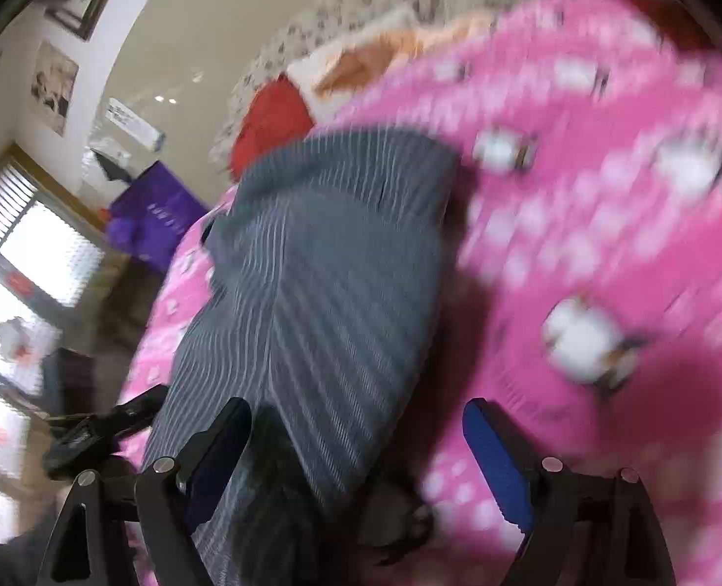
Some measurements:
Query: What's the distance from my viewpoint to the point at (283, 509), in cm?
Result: 8.8 cm.
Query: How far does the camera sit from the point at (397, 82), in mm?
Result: 288 mm.
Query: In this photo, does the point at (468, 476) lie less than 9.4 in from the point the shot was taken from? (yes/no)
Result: Yes.
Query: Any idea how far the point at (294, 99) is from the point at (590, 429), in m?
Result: 0.936 m.
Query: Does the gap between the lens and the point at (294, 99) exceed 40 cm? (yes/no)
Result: Yes.
